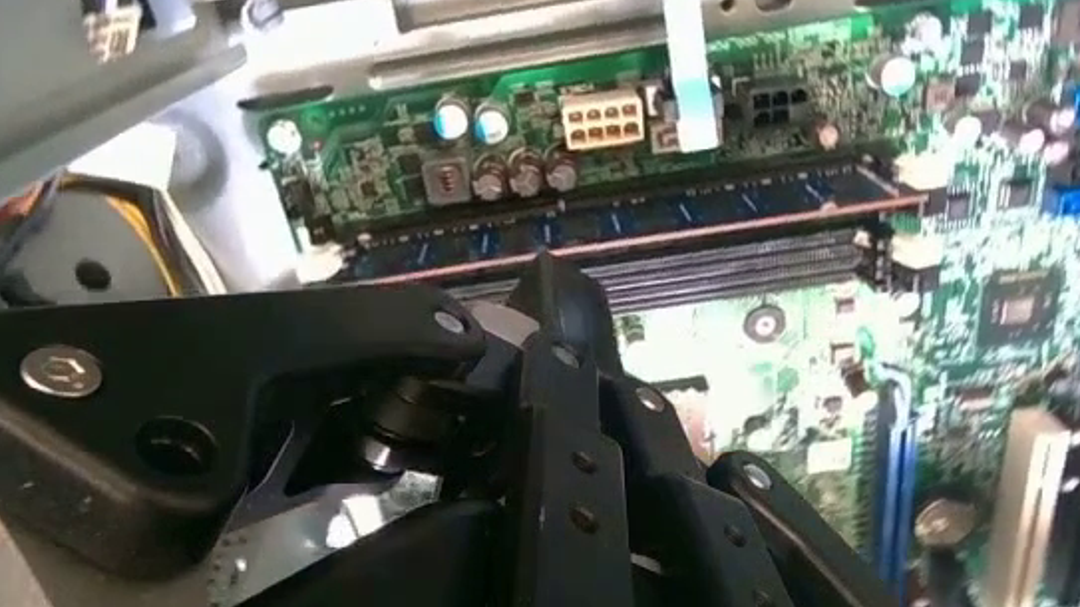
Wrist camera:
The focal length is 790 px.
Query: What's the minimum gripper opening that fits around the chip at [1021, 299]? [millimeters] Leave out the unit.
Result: 21
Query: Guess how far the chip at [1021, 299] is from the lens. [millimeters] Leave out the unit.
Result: 220
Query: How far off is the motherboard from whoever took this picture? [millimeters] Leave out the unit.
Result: 219
